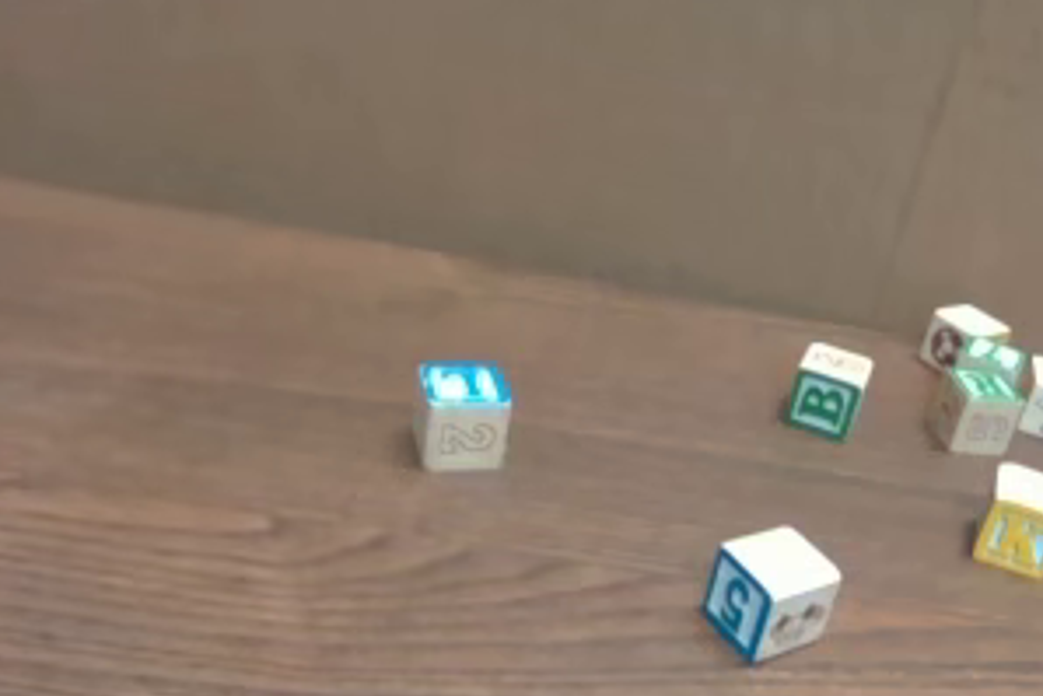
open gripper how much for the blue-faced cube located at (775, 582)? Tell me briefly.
In reality, the blue-faced cube located at (775, 582) is 4.5cm wide.

